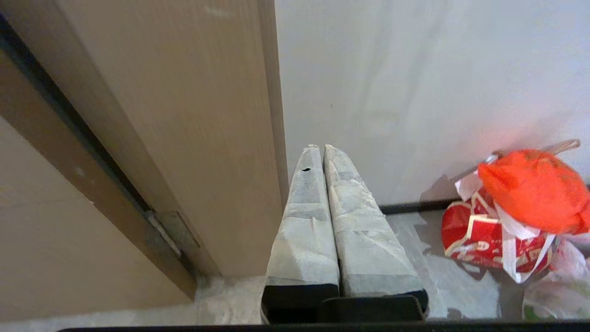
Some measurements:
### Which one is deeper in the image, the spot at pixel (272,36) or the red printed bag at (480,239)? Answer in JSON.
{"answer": "red printed bag at (480,239)"}

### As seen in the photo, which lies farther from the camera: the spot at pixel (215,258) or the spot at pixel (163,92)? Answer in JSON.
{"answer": "spot at pixel (215,258)"}

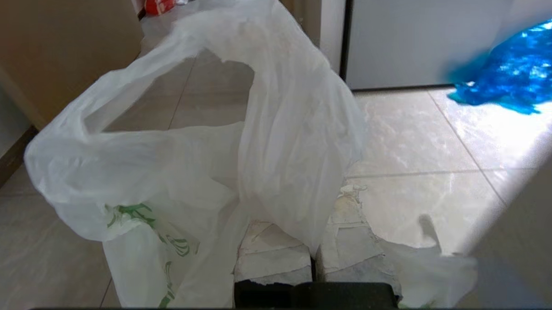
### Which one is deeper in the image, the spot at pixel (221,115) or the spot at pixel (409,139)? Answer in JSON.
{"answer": "spot at pixel (221,115)"}

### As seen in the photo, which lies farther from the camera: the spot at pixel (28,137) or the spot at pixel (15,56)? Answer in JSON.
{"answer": "spot at pixel (28,137)"}

